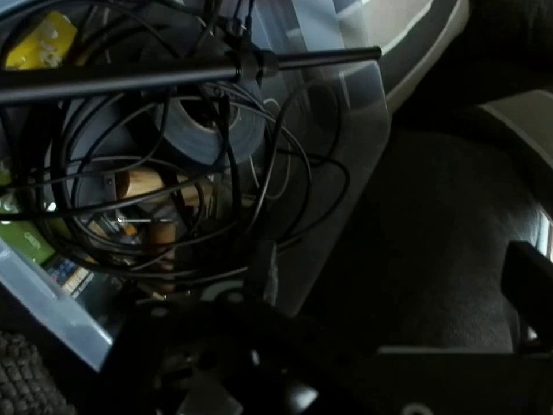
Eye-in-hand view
How much distance separates the camera from the tape roll at (208, 132)? Approximately 44.5cm
Work out how far the spot at (272, 268) is from the camera's viewpoint. Approximately 14.0cm
Could you figure out which of the spot at (180, 144) and the black rod at (167, 75) is farther away? The spot at (180, 144)
Which is closer: the spot at (21, 283), the spot at (394, 101)? The spot at (21, 283)
Find the real distance, not the image one, between the tape roll at (208, 132) and the spot at (21, 283). Approximately 23.7cm
